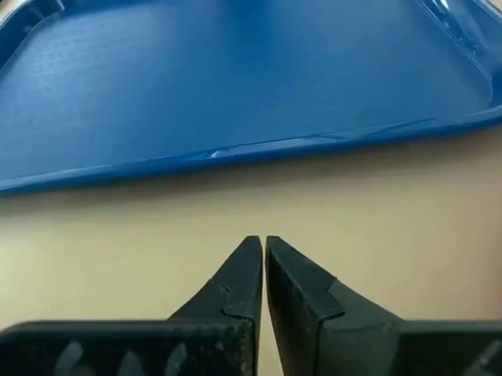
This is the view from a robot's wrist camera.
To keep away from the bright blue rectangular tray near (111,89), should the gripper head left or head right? Right.
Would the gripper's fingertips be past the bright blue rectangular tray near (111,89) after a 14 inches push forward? Yes.
